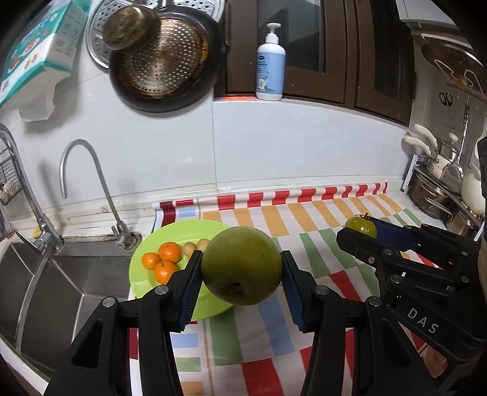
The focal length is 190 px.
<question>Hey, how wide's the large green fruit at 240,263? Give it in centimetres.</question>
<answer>4.5 cm</answer>
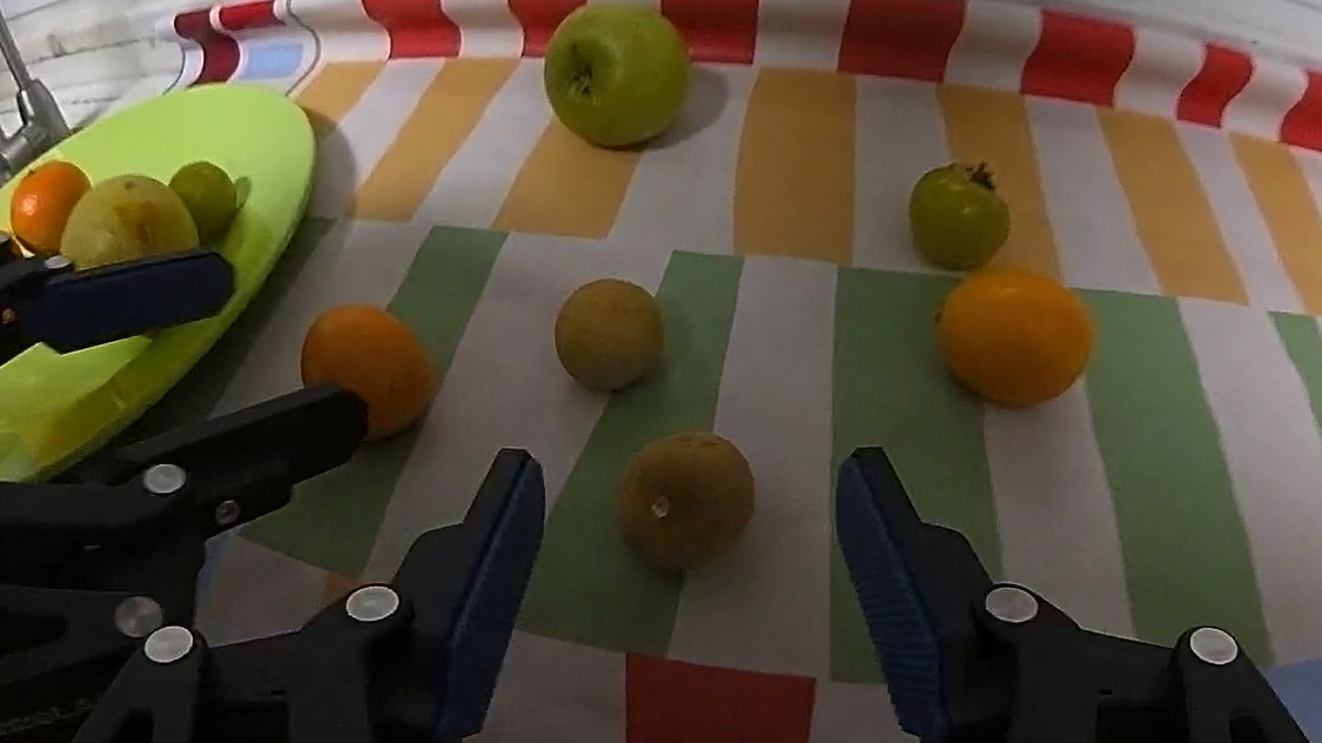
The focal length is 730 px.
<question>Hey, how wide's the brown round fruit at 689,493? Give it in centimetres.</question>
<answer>2.7 cm</answer>
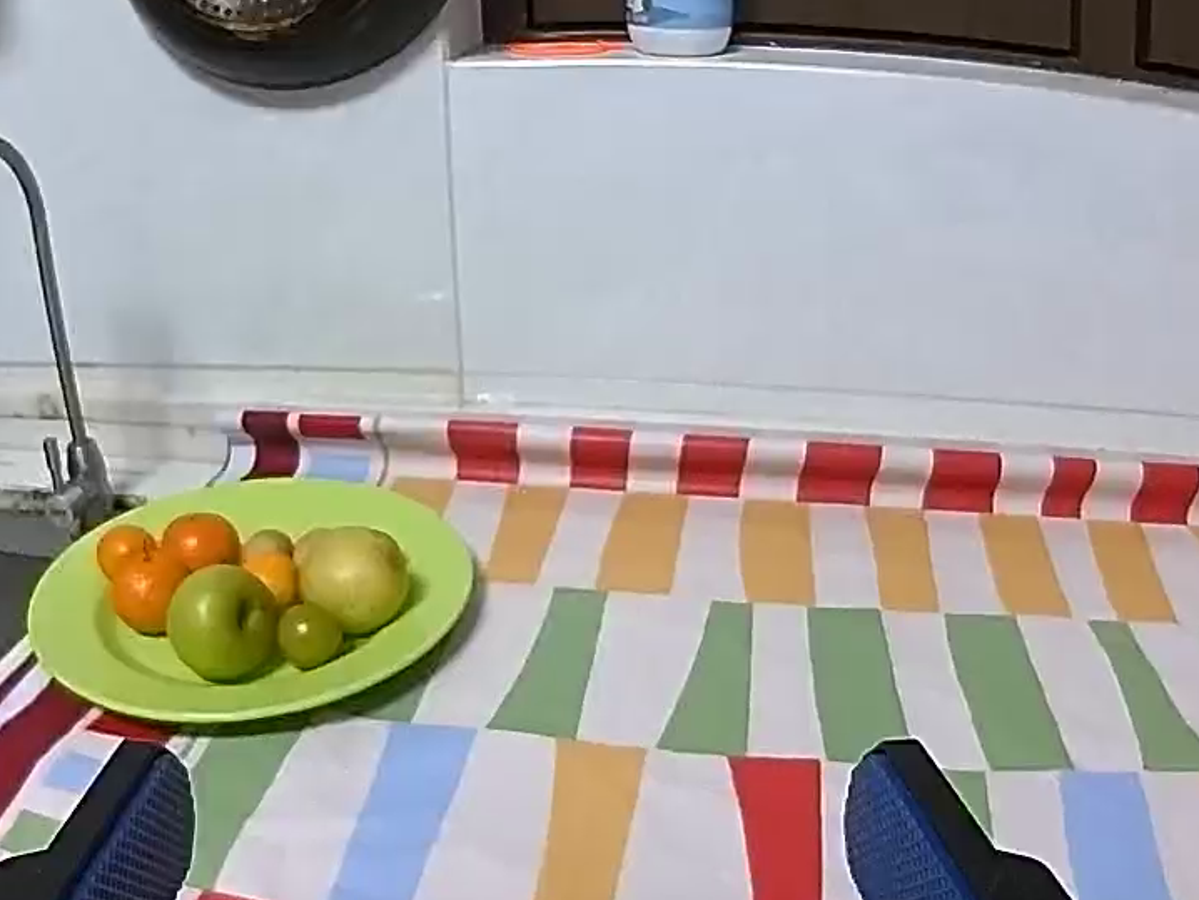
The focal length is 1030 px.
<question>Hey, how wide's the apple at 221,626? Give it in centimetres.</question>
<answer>5.0 cm</answer>
